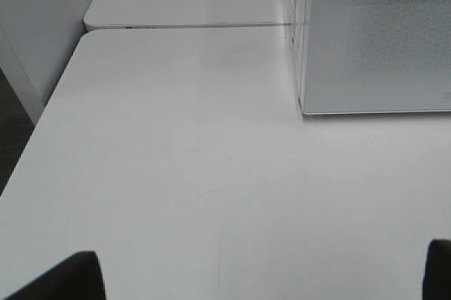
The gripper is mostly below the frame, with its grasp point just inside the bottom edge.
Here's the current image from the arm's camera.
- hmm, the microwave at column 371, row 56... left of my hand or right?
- Right
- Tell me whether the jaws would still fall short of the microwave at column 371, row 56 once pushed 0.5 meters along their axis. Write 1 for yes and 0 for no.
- 0
